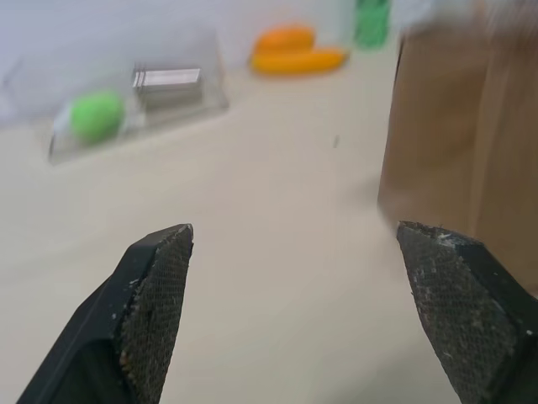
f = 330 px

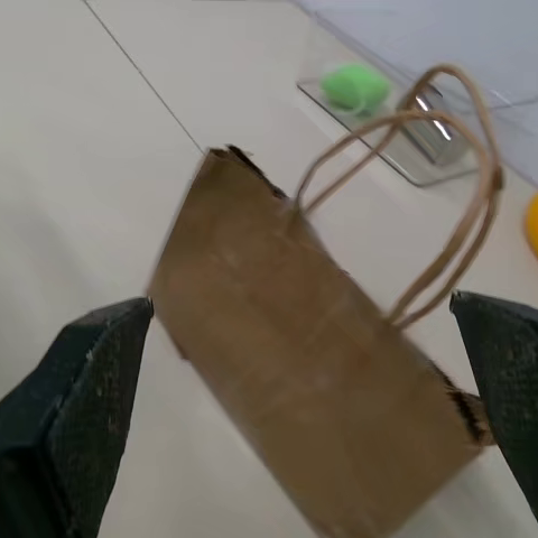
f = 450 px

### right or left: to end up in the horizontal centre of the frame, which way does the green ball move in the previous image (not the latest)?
right

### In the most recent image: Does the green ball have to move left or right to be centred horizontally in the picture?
left

